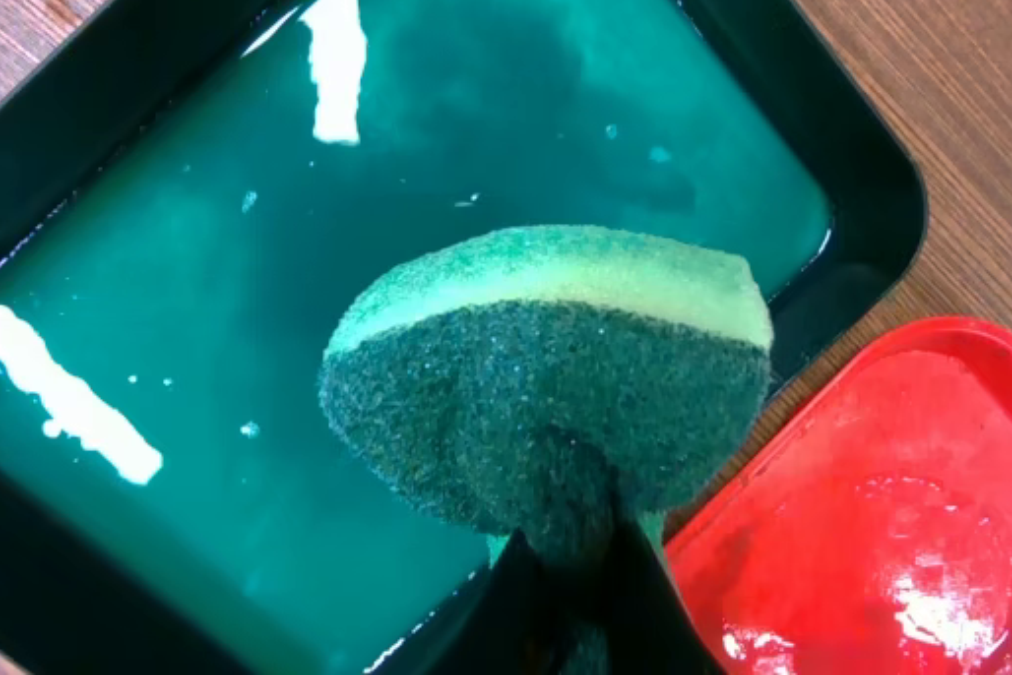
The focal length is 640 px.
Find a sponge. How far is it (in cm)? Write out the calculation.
Position in the image: (550, 392)
Edges: (317, 385), (764, 399)
Size in the image = sqrt((764 - 317)^2 + (399 - 385)^2) = 447 px
Actual size ≈ 5.4 cm
Distance from the camera = focal length * actual size / size in the image = 640 * 5.4 / 447 = 7.7 cm
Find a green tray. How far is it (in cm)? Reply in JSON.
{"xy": [877, 184], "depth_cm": 19.2}
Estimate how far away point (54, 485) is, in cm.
19.7
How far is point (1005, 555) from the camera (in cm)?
24.8
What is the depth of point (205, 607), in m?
0.21
